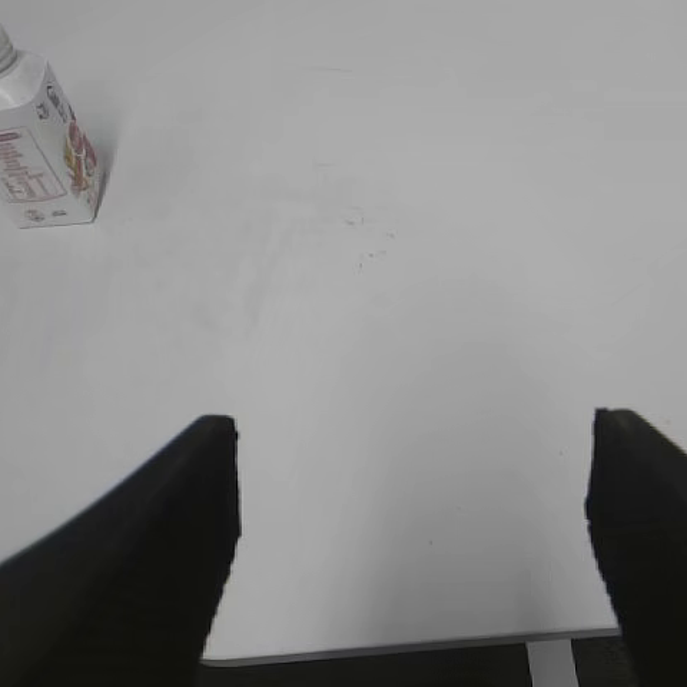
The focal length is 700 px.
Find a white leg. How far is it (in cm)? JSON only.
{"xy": [550, 666], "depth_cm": 32.8}
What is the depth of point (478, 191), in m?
0.49
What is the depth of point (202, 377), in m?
0.40
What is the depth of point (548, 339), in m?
0.41
